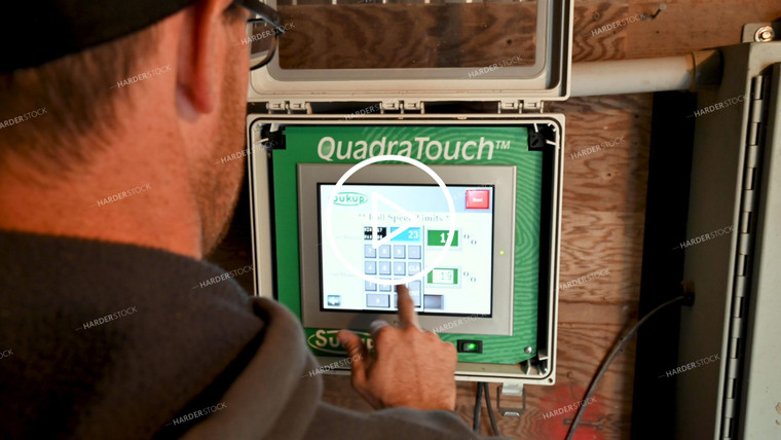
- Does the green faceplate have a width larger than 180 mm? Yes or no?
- Yes
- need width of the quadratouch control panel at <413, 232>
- 322 mm
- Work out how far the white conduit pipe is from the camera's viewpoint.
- 876 mm
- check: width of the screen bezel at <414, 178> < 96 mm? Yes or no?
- No
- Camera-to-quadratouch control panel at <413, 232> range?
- 883 mm
